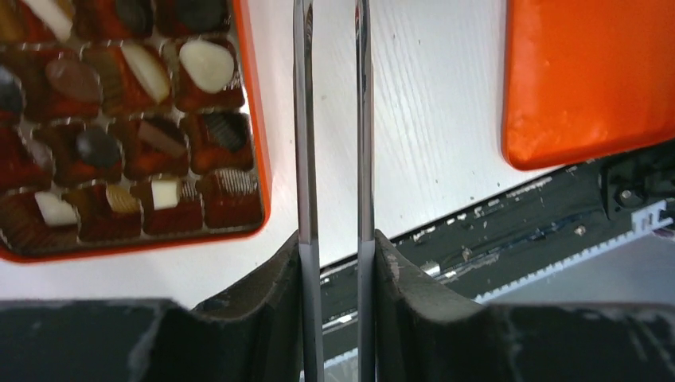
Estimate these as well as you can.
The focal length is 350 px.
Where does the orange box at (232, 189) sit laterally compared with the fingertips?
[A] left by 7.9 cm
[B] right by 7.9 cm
A
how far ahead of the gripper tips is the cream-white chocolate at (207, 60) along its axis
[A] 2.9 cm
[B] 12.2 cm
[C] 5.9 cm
B
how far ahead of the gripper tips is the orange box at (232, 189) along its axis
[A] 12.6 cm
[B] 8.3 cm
B
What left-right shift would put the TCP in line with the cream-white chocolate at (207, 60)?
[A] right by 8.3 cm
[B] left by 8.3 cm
B
